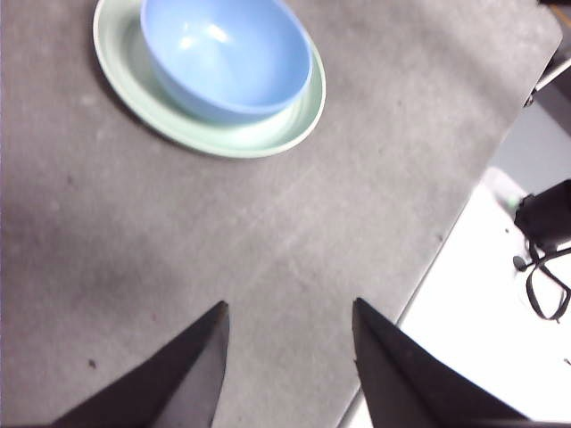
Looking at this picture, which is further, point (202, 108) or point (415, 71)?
point (415, 71)

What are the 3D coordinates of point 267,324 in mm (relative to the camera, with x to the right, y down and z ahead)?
(-19, 82, 303)

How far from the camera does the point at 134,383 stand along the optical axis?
7.8 centimetres

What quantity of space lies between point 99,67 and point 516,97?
547mm

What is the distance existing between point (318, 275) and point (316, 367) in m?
0.072

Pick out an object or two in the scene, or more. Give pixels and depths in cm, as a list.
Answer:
- bowl (227, 53): 38.1 cm

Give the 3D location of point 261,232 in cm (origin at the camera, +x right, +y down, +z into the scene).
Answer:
(-2.5, 1.5, 33.1)

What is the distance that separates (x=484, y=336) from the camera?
1.270 feet

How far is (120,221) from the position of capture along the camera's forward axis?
0.286 metres

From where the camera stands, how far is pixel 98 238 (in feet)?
0.903

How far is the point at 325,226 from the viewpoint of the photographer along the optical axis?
0.360m

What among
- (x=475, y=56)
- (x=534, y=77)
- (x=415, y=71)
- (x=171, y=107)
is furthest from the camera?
(x=534, y=77)

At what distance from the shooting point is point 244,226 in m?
0.327

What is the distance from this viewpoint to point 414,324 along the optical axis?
0.359 meters

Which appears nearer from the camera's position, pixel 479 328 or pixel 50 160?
pixel 50 160

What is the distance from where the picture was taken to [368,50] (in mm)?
484

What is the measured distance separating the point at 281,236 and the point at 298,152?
0.090 metres

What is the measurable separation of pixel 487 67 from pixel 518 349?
397 mm
